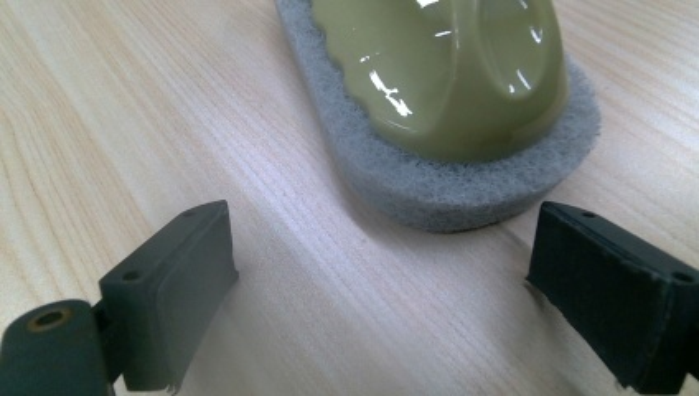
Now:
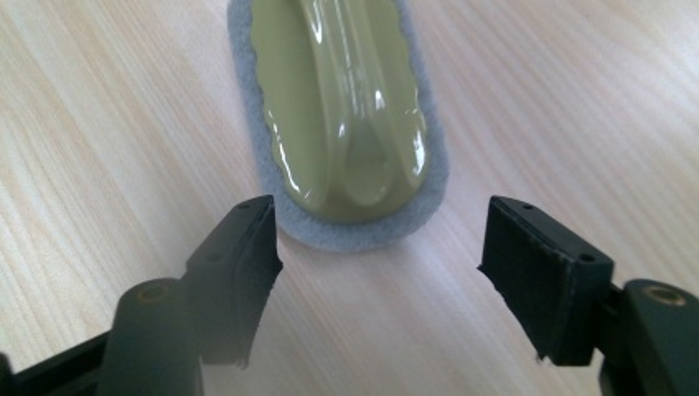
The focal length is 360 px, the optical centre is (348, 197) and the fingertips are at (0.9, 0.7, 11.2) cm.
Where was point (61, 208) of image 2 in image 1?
[41, 219]
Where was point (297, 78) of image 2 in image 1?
out of view
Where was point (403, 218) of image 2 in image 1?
[554, 147]
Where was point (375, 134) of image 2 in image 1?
out of view
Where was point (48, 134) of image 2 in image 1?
[43, 133]
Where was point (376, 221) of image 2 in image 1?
[516, 155]
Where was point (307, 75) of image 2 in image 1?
out of view
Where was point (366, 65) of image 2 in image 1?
out of view
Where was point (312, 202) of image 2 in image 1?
[419, 128]
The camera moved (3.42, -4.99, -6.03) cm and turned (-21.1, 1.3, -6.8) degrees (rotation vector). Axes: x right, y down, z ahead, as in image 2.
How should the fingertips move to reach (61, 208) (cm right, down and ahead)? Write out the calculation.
Same point in image 1: (41, 219)
Lens distortion: small
With the camera's turn undone = (41, 219) rotated by (21.1, -1.3, 6.8) degrees = (13, 40)
Shift in y = 40 − 208 = -168 px
Pixels from centre = 40 − 197 = -157 px
Depth = (focal length × move down − pixels from centre × move ahead) / shift = (360 × (-4.99) − (-157) × (-6.03)) / (-168) = (-1796.4 − 946.71) / (-168) = -2743.11 / (-168) = 16.3 cm
Right of the camera = (x − centre x) × depth / focal length = (61 − 348) × 16.3 / 360 = -13.0 cm
Down from the camera = (y − centre y) × depth / focal length = (208 − 197) × 16.3 / 360 = 0.5 cm
From the fingertips = (right, down, depth) − fingertips = (-13.0, 0.5, 16.3) − (0.9, 0.7, 11.2) = (-13.9, -0.2, 5.1) cm
Would closing now pinch that exact spot? no
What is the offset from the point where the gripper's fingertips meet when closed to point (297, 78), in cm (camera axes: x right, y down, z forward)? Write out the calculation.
Same point in image 1: out of view, so can't triangulate
Depth by eye ≈ 13.9 cm
Right of the camera = (x − centre x) × depth / focal length = (297 − 348) × 13.9 / 360 = -2.0 cm
Down from the camera = (y − centre y) × depth / focal length = (78 − 197) × 13.9 / 360 = -4.6 cm
From the fingertips = (right, down, depth) − fingertips = (-2.0, -4.6, 13.9) − (0.9, 0.7, 11.2) = (-2.9, -5.3, 2.7) cm
Would closing now pinch that exact spot? no
